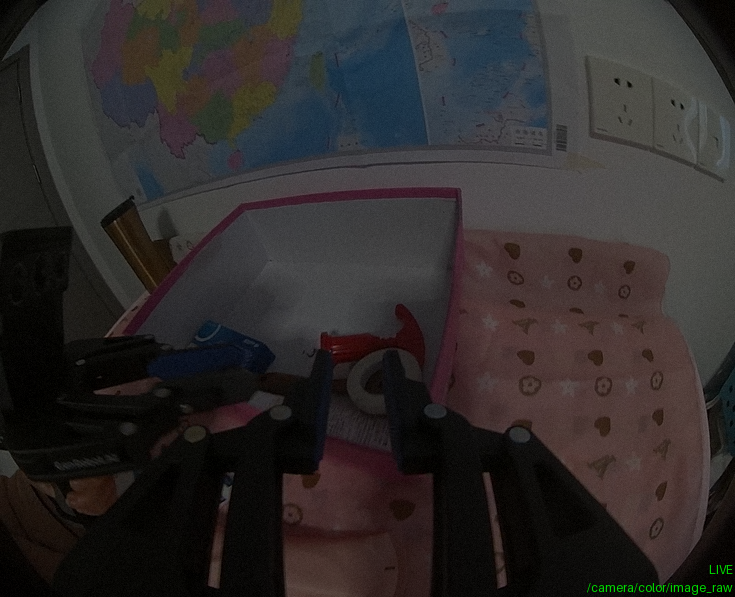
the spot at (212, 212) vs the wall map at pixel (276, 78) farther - The spot at (212, 212)
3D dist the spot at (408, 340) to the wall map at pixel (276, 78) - 0.328 m
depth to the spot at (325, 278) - 0.367 m
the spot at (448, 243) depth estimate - 0.299 m
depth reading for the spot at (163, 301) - 0.263 m
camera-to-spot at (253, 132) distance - 0.320 m
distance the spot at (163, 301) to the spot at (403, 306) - 0.264 m
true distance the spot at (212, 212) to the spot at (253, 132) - 0.199 m
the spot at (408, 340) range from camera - 0.251 m
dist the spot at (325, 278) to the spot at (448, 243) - 0.161 m
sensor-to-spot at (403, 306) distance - 0.281 m
